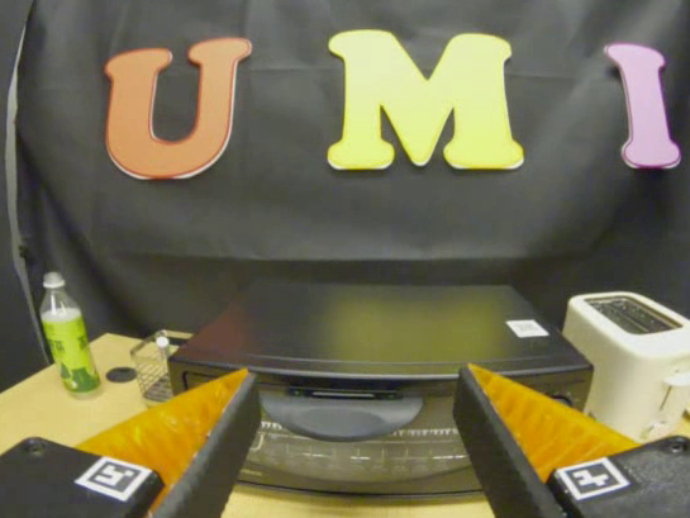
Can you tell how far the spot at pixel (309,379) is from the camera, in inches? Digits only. 10.7
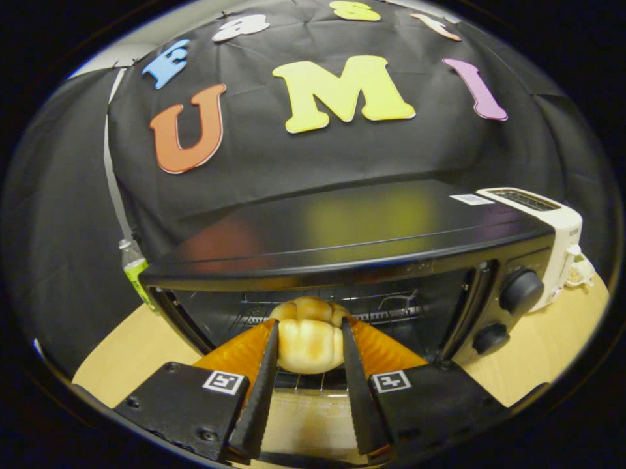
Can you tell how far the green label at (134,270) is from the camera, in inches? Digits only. 11.5
